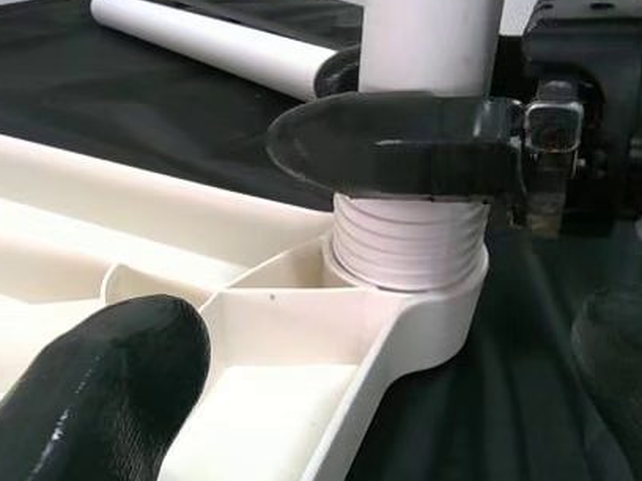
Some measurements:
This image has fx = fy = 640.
Q: dist the surface at [291, 167] to the surface at [409, 370], in centimetres?
A: 7.1 cm
Q: dist the surface at [373, 423] to the surface at [395, 65], in centimetres?
A: 10.0 cm
Q: dist the surface at [216, 98] to the surface at [62, 120], in centimetres?
A: 8.4 cm
Q: Check: the surface at [395, 65] nearer than 30 cm to camera? Reply YES or NO.
A: YES
